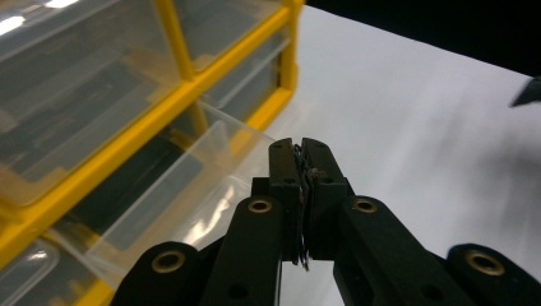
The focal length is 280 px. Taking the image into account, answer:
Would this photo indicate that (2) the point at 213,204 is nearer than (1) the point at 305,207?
No

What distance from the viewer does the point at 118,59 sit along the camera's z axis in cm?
14.3

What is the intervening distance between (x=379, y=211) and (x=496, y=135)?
0.33m

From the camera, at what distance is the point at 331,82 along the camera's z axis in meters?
0.36

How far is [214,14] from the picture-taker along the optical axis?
7.31 inches

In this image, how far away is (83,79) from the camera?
13.3 centimetres

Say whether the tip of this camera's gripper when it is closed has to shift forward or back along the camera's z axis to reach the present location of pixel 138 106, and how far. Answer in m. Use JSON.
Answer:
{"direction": "forward", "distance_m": 0.054}

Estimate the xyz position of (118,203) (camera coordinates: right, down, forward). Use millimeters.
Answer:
(-135, 44, 243)

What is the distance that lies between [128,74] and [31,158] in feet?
0.20

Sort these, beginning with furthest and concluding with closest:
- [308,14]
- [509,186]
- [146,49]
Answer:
[308,14], [509,186], [146,49]

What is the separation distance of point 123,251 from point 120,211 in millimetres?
82

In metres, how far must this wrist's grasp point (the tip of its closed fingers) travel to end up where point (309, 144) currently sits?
0.01

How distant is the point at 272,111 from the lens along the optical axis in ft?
1.00

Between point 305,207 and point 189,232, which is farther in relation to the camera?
point 189,232

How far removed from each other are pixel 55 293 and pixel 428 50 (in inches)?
19.39

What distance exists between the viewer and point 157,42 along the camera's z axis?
0.521ft

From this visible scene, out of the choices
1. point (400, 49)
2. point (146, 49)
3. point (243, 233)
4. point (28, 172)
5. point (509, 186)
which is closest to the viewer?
point (243, 233)

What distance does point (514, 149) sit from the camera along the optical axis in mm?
299

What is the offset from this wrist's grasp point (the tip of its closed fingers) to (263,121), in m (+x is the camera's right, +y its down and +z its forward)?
(-0.017, -0.041, 0.184)

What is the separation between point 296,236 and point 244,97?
196 mm

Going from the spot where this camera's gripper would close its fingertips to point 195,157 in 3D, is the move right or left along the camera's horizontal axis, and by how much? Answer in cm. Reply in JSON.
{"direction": "left", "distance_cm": 6.2}

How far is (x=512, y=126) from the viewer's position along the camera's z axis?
317 millimetres

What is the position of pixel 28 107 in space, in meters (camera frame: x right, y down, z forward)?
(-0.105, -0.020, 0.119)

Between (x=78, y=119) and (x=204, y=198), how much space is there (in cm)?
13.7

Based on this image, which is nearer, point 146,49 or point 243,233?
point 243,233

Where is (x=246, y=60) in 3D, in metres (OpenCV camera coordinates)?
(-0.020, -0.076, 0.228)

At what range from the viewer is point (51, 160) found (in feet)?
0.45
